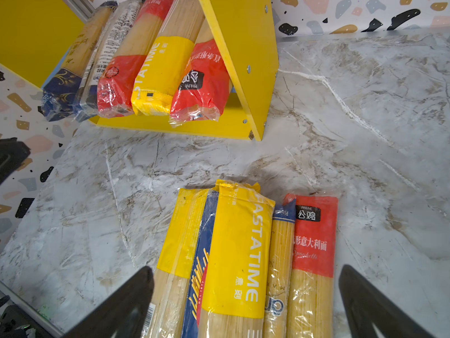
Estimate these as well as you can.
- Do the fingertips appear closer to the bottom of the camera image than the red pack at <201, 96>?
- Yes.
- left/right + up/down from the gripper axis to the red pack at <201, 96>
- It's 5 cm left and 5 cm up in the gripper's frame.
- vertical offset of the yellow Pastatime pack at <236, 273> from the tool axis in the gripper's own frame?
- The gripper should go 13 cm down.
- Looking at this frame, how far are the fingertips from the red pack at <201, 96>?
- 20 cm in a straight line.
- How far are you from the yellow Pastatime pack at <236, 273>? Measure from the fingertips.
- 16 cm, roughly.
